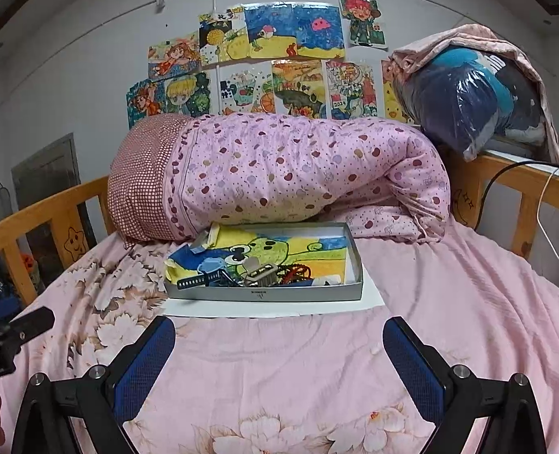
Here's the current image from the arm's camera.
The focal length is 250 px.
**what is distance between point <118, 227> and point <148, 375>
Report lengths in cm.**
70.1 centimetres

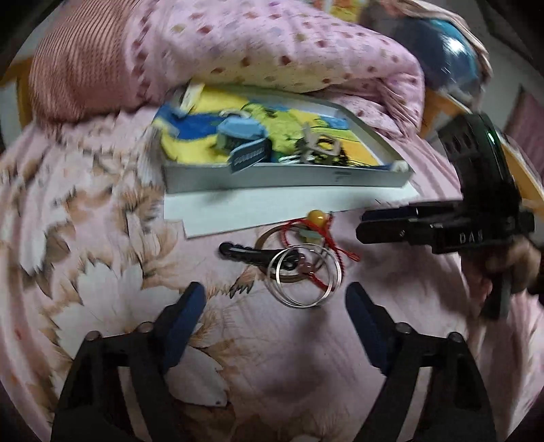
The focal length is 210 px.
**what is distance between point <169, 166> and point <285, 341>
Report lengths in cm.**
15.8 centimetres

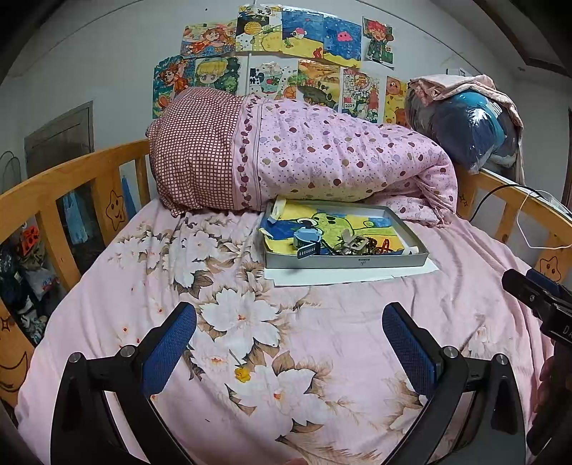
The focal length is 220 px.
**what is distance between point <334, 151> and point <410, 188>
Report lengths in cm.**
30.2 centimetres

